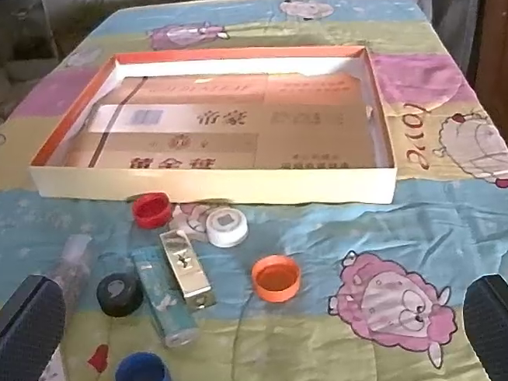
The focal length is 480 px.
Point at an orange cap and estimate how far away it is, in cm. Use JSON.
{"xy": [274, 275], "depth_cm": 30.1}
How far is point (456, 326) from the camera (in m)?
0.260
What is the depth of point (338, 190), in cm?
35.2
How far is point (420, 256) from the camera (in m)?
0.310
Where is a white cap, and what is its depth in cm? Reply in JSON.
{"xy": [227, 223], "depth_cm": 33.4}
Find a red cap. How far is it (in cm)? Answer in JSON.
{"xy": [149, 209], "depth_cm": 36.3}
